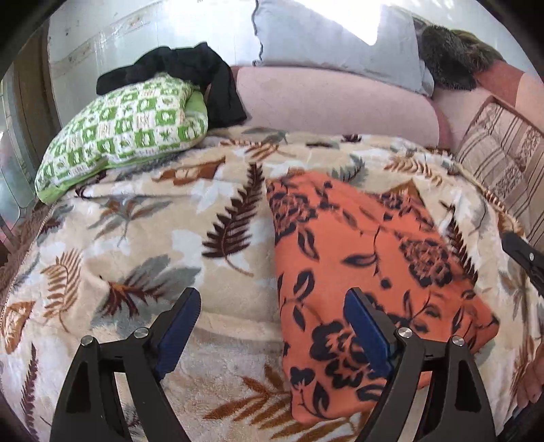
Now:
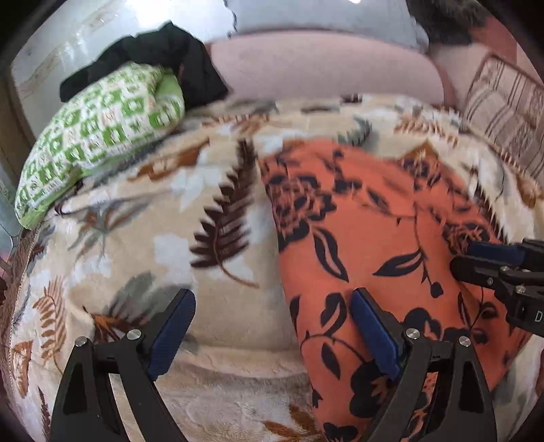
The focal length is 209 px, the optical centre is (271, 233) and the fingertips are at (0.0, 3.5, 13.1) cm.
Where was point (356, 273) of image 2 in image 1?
[325, 260]
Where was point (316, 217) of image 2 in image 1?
[302, 220]
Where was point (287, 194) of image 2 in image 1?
[284, 206]
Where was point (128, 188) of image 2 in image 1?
[152, 187]
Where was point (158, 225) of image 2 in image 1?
[177, 222]
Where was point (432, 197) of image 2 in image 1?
[401, 223]
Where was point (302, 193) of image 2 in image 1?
[295, 205]
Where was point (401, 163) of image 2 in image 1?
[379, 196]
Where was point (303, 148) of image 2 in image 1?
[302, 177]
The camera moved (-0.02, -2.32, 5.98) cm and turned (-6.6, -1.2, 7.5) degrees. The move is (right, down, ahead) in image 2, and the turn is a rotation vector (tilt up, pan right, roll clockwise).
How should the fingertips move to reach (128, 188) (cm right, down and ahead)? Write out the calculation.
In image 1: (152, 187)
Lens distortion: too large to triangulate
Depth by eye ≈ 25.4 cm
Right of the camera ≈ -21.3 cm
Down from the camera ≈ -6.8 cm
Offset = (right, down, depth) − fingertips = (-21.3, -6.8, 25.4) − (0.0, 3.5, 13.1) = (-21.3, -10.3, 12.3) cm
Between the fingers? no
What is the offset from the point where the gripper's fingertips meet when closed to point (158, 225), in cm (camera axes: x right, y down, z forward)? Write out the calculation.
In image 1: (177, 222)
Lens distortion: too large to triangulate
Depth by eye ≈ 22.7 cm
Right of the camera ≈ -13.6 cm
Down from the camera ≈ -1.0 cm
Offset = (right, down, depth) − fingertips = (-13.6, -1.0, 22.7) − (0.0, 3.5, 13.1) = (-13.6, -4.5, 9.6) cm
Between the fingers? no
